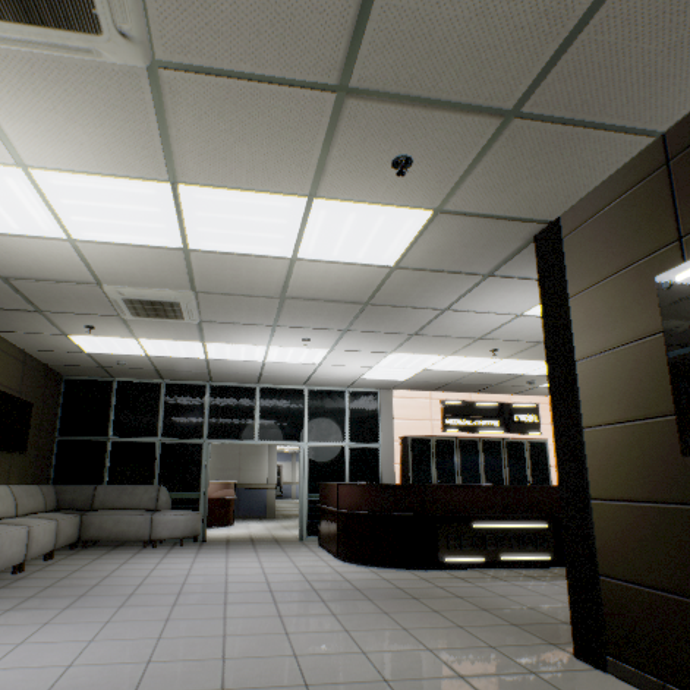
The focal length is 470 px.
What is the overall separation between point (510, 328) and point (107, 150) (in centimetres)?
537

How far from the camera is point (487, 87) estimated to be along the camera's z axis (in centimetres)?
272

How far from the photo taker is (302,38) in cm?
238

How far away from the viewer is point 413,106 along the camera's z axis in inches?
111

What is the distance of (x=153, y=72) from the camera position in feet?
8.26

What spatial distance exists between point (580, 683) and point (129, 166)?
175 inches

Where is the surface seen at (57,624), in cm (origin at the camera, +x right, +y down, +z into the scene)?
(-243, 236, 358)

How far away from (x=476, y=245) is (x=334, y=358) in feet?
13.4

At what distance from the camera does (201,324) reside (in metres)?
6.33

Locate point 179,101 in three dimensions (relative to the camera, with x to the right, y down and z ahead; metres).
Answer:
(-0.94, -1.36, 2.69)

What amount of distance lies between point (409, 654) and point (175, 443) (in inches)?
288

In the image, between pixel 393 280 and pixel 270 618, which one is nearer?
pixel 270 618

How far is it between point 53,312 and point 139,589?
3.58 meters

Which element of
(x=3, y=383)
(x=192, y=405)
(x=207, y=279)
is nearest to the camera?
(x=207, y=279)

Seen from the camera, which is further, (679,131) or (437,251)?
(437,251)

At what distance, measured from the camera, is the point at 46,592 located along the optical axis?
4608 mm

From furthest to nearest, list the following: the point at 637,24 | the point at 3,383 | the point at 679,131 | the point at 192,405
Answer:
the point at 192,405 → the point at 3,383 → the point at 679,131 → the point at 637,24

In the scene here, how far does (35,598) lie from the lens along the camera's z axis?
14.3ft

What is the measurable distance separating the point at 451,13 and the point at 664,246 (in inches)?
72.9

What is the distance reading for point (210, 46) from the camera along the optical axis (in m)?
2.38

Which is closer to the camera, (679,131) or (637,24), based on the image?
(637,24)

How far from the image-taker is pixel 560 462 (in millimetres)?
3668

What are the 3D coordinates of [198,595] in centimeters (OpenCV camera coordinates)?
(-158, 269, 470)
